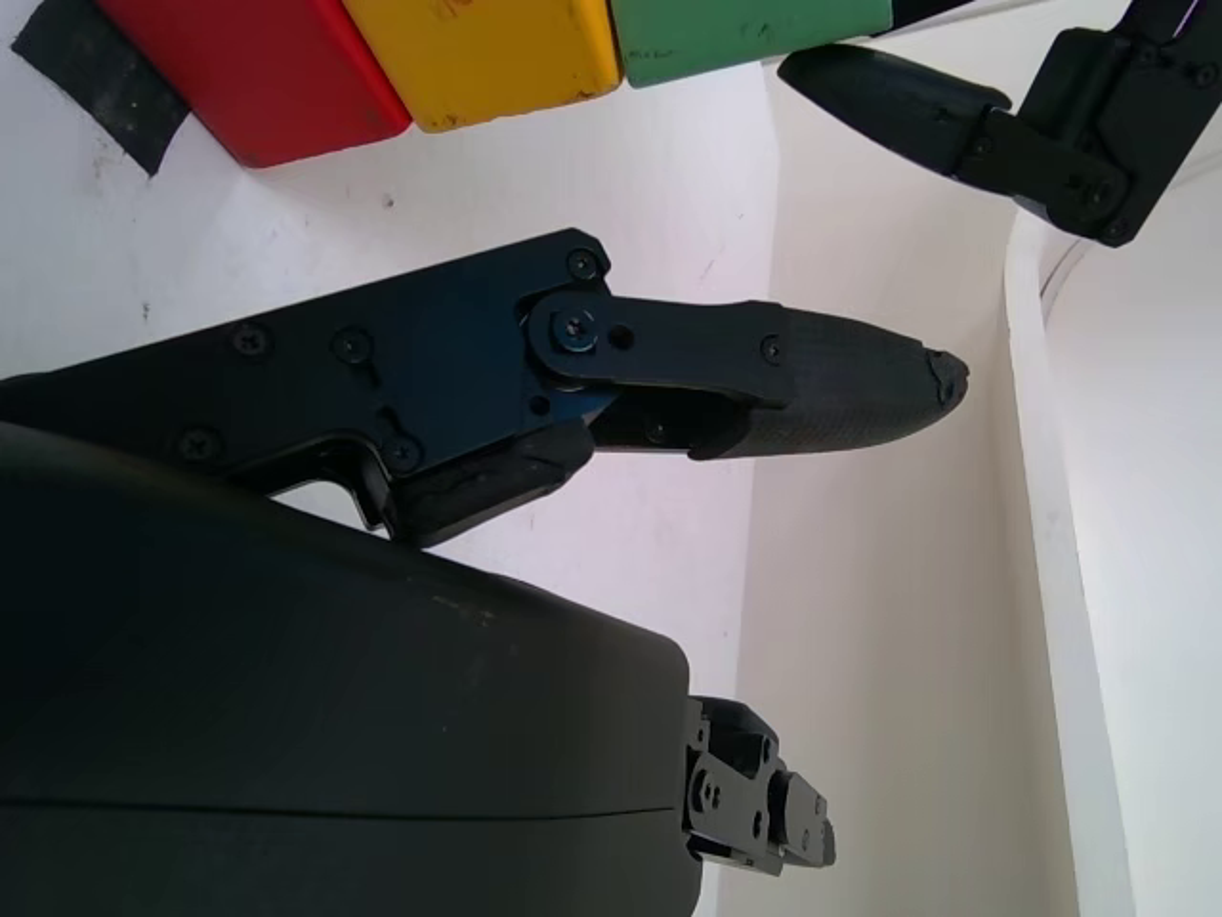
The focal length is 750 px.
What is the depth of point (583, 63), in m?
0.138
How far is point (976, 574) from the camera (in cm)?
72.8
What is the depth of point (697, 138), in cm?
56.9
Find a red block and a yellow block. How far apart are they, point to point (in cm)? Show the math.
Red block: at (281, 77), depth: about 14.9 cm
Yellow block: at (468, 62), depth: about 14.1 cm
Gap in the image plane: about 3.9 cm
Depth gap = 14.9 - 14.1 = 0.8 cm
Total distance = sqrt(gap in the image plane^2 + depth gap^2) = sqrt(3.9^2 + 0.8^2) = 4.0 cm
